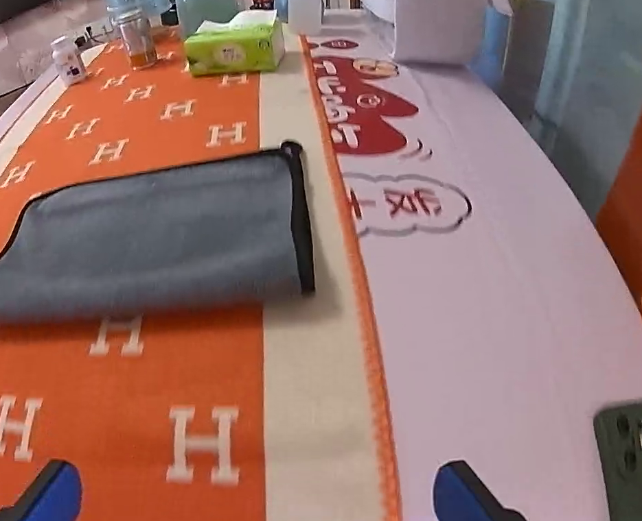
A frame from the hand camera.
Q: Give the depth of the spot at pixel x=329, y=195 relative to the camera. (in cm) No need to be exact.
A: 38
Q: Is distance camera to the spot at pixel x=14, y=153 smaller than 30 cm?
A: No.
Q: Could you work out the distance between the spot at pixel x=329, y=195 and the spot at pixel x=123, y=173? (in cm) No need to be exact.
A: 23
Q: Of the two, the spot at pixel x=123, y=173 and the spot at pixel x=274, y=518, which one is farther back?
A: spot at pixel x=123, y=173
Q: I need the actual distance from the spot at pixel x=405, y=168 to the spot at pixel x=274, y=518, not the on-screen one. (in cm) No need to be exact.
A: 33
